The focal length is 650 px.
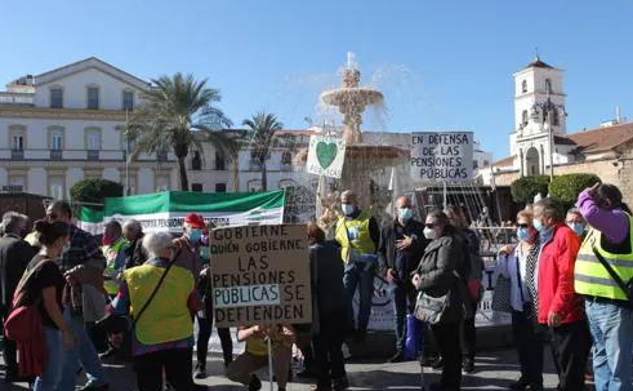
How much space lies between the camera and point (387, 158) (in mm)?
15108

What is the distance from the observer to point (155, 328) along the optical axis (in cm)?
496

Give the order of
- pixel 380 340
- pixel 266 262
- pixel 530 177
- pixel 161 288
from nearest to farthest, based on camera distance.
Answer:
pixel 161 288 < pixel 266 262 < pixel 380 340 < pixel 530 177

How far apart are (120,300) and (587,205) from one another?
3.72 meters

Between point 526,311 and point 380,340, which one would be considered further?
point 380,340

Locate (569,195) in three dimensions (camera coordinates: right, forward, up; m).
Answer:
(17.90, 45.61, -0.01)

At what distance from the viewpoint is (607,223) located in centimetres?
510

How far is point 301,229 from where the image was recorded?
597 centimetres

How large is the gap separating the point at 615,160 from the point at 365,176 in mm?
43768

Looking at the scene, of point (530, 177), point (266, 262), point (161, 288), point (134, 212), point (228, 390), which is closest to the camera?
point (161, 288)

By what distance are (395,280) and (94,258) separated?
344 centimetres

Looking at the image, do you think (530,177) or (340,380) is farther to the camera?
(530,177)

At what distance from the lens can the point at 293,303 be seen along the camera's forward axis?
19.5 ft

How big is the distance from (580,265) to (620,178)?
169 ft

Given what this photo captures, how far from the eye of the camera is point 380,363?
833 centimetres

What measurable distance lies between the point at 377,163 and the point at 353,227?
7197 mm

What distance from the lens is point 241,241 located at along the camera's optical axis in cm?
593

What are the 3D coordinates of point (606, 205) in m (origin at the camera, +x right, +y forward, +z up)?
(2.34, 5.18, -0.08)

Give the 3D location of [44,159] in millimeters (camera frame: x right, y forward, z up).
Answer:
(-25630, 62527, 3425)

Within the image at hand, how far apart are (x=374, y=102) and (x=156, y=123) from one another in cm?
2981

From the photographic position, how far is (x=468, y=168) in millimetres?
10544

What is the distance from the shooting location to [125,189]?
55.7 meters
